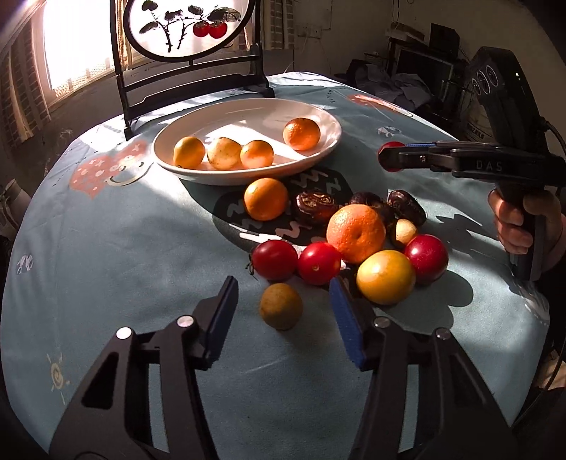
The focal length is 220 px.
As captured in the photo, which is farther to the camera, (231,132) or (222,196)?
(231,132)

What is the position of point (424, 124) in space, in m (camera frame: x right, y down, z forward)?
(0.337, -0.240, 0.397)

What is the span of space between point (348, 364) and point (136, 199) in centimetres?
25.9

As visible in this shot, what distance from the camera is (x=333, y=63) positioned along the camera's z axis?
111.3 cm

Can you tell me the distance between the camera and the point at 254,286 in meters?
0.150

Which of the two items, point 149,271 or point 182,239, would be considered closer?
point 149,271

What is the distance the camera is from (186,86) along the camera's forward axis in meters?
0.400

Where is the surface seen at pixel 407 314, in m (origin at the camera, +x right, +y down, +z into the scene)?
(0.092, 0.066, 0.132)

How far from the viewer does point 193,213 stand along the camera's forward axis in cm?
19.6

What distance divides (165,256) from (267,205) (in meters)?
0.097

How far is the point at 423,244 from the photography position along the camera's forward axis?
0.442ft

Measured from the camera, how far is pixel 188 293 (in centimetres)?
14.3

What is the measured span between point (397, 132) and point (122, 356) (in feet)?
1.378

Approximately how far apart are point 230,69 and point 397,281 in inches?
46.74

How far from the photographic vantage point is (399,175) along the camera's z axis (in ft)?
0.799

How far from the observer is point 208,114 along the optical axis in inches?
12.83

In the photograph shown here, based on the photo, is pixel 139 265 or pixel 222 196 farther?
pixel 222 196

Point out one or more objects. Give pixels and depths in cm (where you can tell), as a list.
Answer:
- white plate (247, 109): 34.9 cm
- tomato (389, 144)
- yellow fruit (385, 281): 12.0 cm
- small brownish-yellow fruit (281, 305): 12.0 cm
- round painted panel (183, 32)
